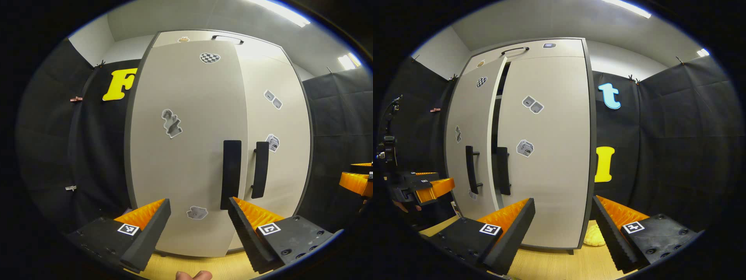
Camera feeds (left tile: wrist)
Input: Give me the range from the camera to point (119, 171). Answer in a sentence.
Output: The z-distance from the camera to point (119, 171) is 72.9 cm.
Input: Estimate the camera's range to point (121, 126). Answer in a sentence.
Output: The distance between the lens and point (121, 126) is 74.4 cm.
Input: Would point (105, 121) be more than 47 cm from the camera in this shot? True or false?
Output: true
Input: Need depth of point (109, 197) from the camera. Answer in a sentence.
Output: The range from the camera to point (109, 197) is 70.2 cm.
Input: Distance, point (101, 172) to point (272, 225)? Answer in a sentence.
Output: The vector from point (101, 172) to point (272, 225) has a length of 95.0 cm.
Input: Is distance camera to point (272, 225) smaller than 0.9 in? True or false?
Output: false
